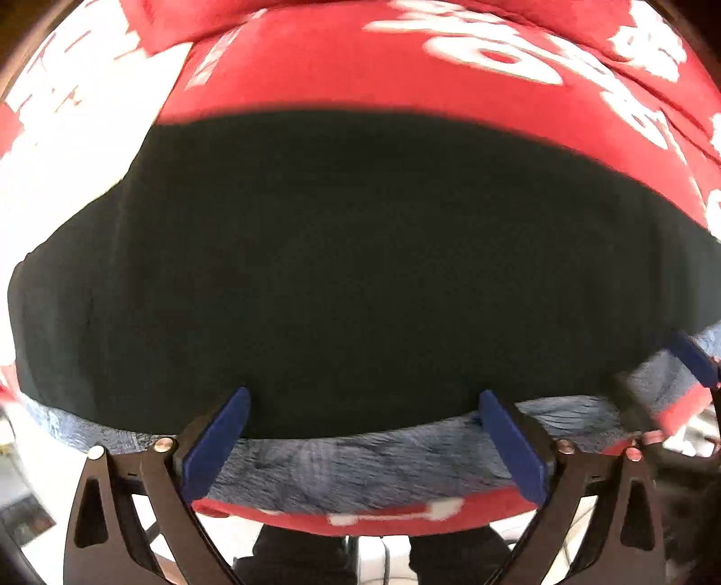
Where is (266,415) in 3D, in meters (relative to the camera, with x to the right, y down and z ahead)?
(-0.042, 0.048, 0.111)

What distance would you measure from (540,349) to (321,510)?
126 millimetres

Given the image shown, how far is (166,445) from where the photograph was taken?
6.1 centimetres

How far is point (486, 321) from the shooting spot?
11.4 centimetres

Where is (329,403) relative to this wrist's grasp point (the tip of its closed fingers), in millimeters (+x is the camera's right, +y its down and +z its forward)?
(-13, 6, -20)

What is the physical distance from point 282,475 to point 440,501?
70 millimetres

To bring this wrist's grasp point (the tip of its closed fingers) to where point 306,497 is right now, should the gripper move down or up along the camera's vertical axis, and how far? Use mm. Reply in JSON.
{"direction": "down", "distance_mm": 50}

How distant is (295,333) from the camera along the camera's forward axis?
113 millimetres

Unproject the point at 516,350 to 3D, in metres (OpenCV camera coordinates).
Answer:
(0.071, 0.021, 0.113)

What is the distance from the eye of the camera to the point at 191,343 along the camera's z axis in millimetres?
114

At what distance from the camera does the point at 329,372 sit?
0.111 meters

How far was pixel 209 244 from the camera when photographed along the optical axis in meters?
0.118

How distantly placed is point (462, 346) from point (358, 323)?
0.147ft

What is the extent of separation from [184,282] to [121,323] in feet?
0.177

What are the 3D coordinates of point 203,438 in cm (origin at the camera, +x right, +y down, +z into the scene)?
(-5.0, 4.2, 7.1)

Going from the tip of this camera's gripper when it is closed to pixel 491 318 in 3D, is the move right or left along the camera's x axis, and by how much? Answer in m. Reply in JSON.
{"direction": "right", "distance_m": 0.058}

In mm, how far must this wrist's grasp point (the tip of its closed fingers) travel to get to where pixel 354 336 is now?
29

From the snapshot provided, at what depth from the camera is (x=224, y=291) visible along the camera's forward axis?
0.378 ft

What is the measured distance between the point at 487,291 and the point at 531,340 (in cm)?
3.3

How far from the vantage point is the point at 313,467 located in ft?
0.351

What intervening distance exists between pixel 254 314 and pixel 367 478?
0.086 metres

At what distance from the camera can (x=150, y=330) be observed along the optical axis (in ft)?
0.372
